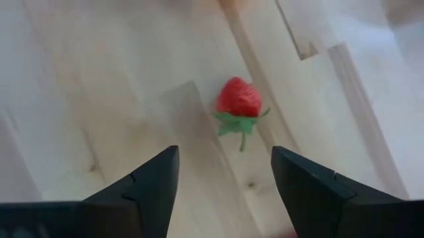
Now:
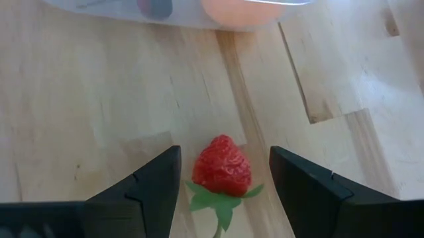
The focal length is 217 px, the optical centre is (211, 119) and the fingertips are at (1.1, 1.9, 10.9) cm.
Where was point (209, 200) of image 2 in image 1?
[233, 122]
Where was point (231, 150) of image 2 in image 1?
[243, 85]
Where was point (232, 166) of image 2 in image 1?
[246, 95]
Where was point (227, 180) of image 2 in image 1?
[244, 106]
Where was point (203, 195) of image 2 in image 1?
[228, 120]
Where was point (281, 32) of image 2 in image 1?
out of view
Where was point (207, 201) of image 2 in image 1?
[231, 124]
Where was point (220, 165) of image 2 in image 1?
[237, 96]
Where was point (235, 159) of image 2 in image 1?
[247, 91]
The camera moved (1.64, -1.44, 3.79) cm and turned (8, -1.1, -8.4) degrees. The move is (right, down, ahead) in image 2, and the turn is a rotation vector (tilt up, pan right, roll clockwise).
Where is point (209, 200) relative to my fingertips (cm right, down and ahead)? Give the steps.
Same point in image 1: (233, 122)
Lens distortion: small
With the camera's turn undone = (233, 122) rotated by (-8, 1.1, 8.4) degrees = (235, 156)
Parallax in y = 156 - 200 = -44 px
Pixels from centre = 156 - 119 = 37 px
Depth = (focal length * move down - pixels from centre * move ahead) / parallax = (217 * (-1.44) - 37 * 3.79) / (-44) = (-312.48 - 140.23) / (-44) = -452.71 / (-44) = 10.3 cm
Right of the camera = (x - centre x) * depth / focal length = (209 - 211) * 10.3 / 217 = -0.1 cm
Down from the camera = (y - centre y) * depth / focal length = (200 - 119) * 10.3 / 217 = 3.8 cm
Offset = (right, down, depth) - fingertips = (-0.1, 3.8, 10.3) - (1.1, 1.9, 10.9) = (-1.2, 1.9, -0.6) cm
Between the fingers? maybe
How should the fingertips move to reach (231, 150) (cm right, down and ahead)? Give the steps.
Same point in image 1: (243, 85)
Lens distortion: small
With the camera's turn undone = (243, 85) rotated by (-8, 1.1, 8.4) degrees = (249, 121)
Parallax in y = 121 - 150 = -29 px
Pixels from centre = 121 - 119 = 2 px
Depth = (focal length * move down - pixels from centre * move ahead) / parallax = (217 * (-1.44) - 2 * 3.79) / (-29) = (-312.48 - 7.58) / (-29) = -320.06 / (-29) = 11.0 cm
Right of the camera = (x - centre x) * depth / focal length = (231 - 211) * 11.0 / 217 = 1.0 cm
Down from the camera = (y - centre y) * depth / focal length = (150 - 119) * 11.0 / 217 = 1.6 cm
Offset = (right, down, depth) - fingertips = (1.0, 1.6, 11.0) - (1.1, 1.9, 10.9) = (-0.1, -0.3, 0.1) cm
Between the fingers? yes
